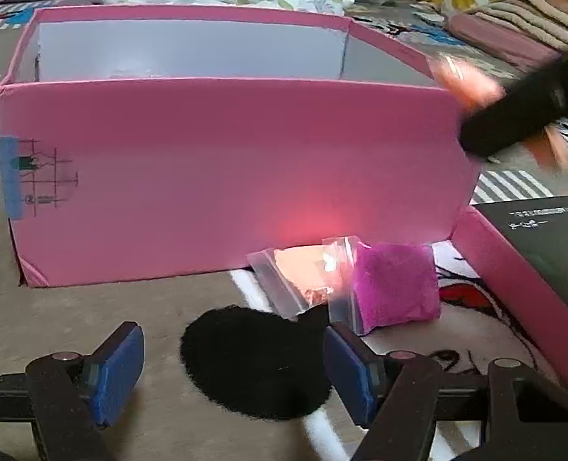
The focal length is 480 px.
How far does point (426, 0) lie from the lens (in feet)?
5.414

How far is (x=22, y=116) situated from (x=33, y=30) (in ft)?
0.557

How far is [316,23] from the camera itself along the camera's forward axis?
1.304ft

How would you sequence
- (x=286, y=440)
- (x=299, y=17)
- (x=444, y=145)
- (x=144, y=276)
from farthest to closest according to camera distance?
(x=299, y=17) > (x=444, y=145) > (x=144, y=276) > (x=286, y=440)

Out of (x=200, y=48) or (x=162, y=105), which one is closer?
(x=162, y=105)

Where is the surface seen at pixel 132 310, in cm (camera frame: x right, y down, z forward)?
(-7.1, 3.8, 21.8)

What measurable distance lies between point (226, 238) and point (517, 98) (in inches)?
6.28

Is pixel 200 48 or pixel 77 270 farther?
pixel 200 48

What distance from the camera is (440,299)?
265 millimetres

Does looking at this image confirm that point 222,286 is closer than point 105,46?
Yes

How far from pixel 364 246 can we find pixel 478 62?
867mm

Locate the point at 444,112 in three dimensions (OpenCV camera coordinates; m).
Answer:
(0.089, -0.064, 0.250)

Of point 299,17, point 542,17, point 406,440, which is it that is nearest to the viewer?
point 406,440

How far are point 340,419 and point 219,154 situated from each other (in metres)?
0.126

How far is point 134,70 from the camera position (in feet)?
1.174

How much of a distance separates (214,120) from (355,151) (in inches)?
3.07

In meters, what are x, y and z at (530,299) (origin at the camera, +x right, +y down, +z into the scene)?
(0.144, 0.040, 0.252)

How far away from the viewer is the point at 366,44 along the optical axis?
388 millimetres

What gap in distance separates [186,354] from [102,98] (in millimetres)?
114

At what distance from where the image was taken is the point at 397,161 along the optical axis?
0.843 feet

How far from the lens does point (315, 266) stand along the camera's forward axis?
244mm

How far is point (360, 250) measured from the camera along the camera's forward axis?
0.765 ft

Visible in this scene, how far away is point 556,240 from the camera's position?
28.3 centimetres
